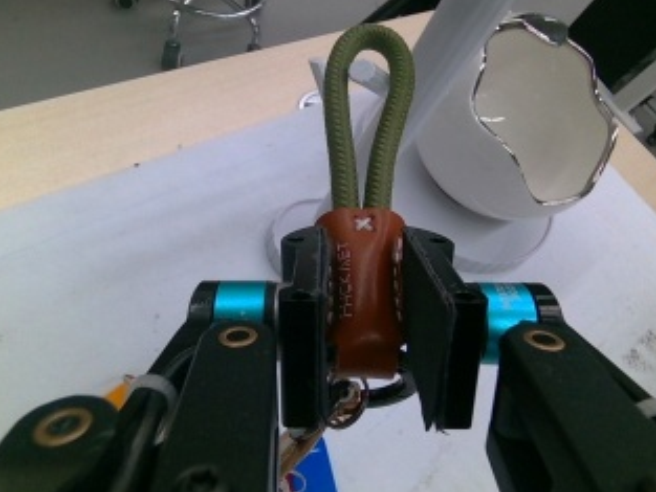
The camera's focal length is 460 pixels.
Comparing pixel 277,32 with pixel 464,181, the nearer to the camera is pixel 464,181.
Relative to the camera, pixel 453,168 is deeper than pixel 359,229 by 18.4 cm.
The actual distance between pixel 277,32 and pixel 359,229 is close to 139.7 cm.
